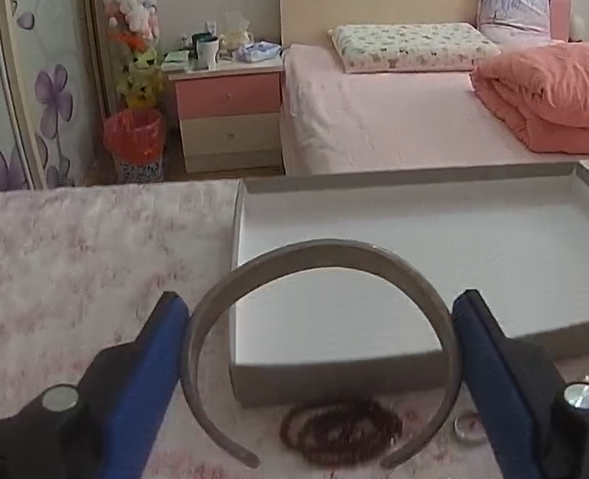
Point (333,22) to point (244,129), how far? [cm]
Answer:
Approx. 63.7 centimeters
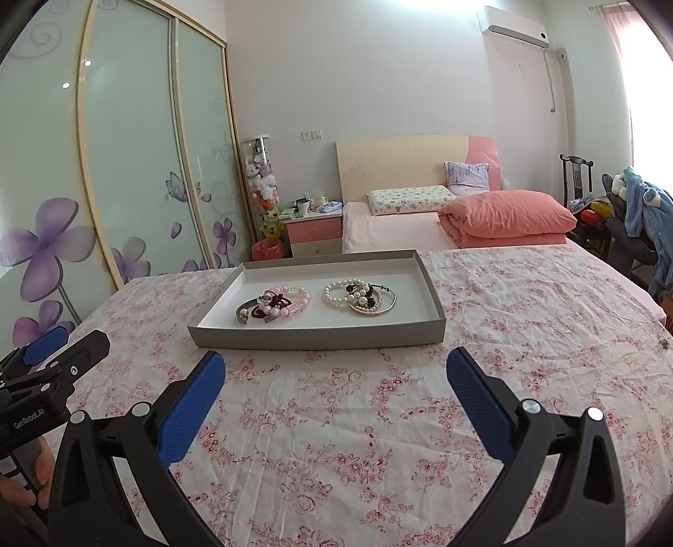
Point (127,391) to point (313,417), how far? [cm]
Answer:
Approx. 25.6 centimeters
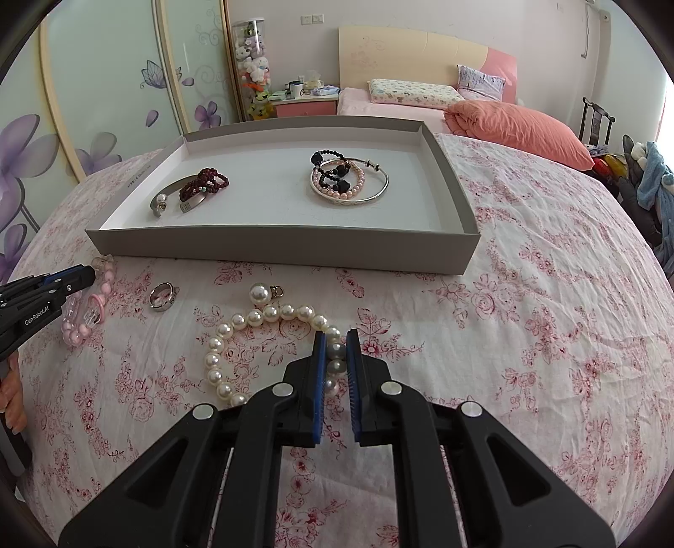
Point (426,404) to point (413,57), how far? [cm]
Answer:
Approx. 220.7 centimeters
